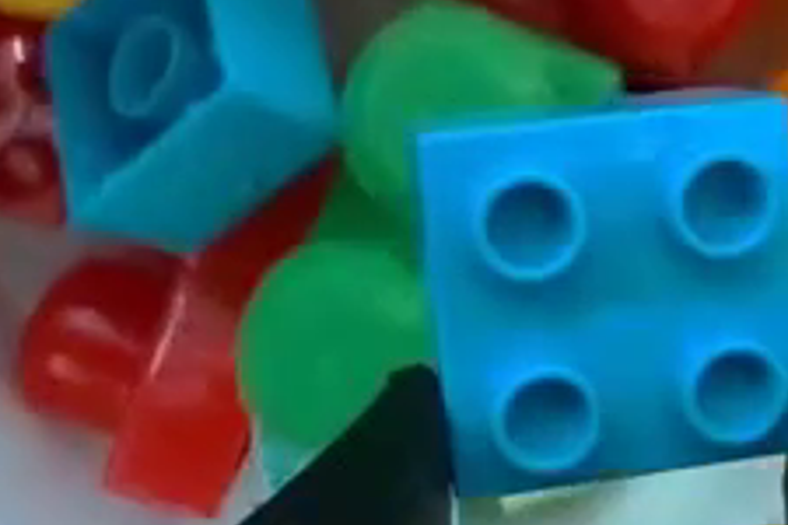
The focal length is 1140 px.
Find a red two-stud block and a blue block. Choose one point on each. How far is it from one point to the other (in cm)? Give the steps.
Red two-stud block: pixel (124, 365), depth ~ 17.1 cm
Blue block: pixel (607, 215), depth ~ 9.3 cm
Gap across the image ~ 6.9 cm
Depth gap = 17.1 - 9.3 = 7.8 cm
Straight-line distance = sqrt(gap across the image**2 + depth gap**2) = sqrt(6.9**2 + 7.8**2) = 10.4 cm
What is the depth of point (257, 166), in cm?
14.6
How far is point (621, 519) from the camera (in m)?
0.17
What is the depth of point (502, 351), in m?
0.09
